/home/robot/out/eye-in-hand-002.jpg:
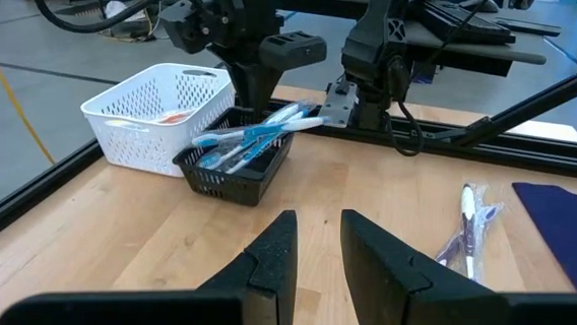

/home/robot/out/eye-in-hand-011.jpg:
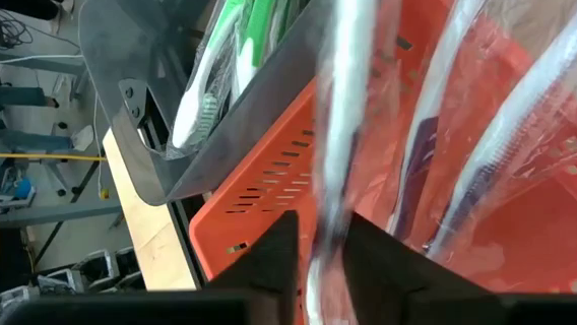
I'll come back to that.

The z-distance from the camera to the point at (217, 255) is 16.7cm.
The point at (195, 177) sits 14.3cm from the camera.
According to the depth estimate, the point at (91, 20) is 18.7cm from the camera.
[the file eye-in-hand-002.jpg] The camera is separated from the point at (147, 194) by 40.4cm.
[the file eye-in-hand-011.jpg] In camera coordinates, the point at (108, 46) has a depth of 19.5cm.
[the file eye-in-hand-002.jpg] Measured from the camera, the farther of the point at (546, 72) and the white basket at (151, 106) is the point at (546, 72).
